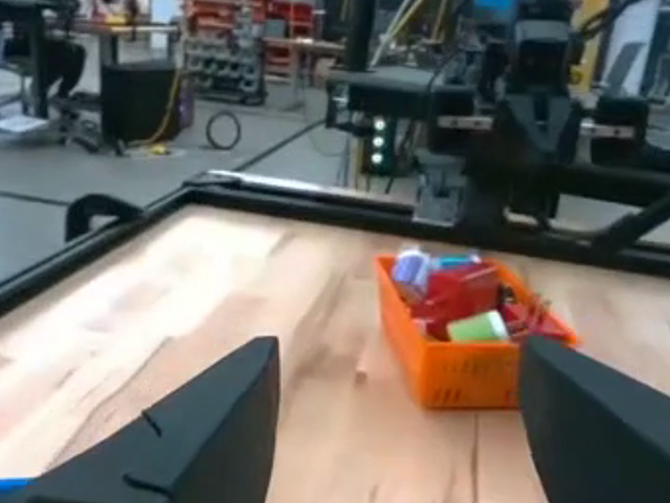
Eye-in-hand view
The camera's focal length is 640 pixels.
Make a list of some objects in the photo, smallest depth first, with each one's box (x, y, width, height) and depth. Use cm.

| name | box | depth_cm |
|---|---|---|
| orange plastic bin | [375, 255, 159, 154] | 41.1 |
| standing desk | [69, 18, 110, 49] | 414.9 |

